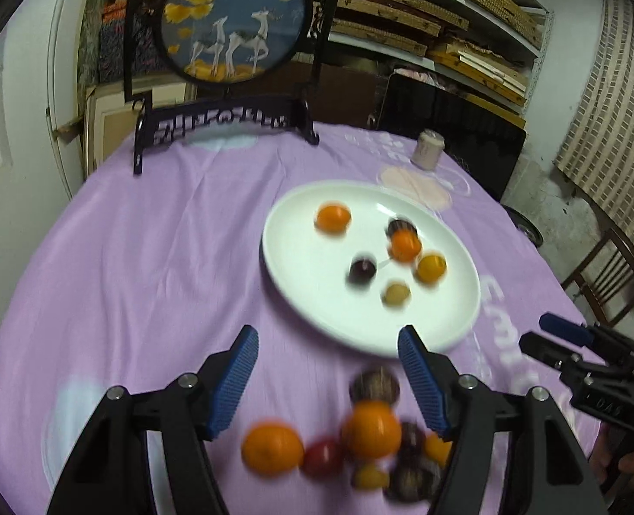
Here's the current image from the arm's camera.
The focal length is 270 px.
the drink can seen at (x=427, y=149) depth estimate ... 541 millimeters.
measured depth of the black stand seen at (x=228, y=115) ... 468 millimeters.
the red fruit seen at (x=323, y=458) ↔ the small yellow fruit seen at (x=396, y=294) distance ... 168 millimeters.
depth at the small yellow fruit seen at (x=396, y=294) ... 253 millimeters.
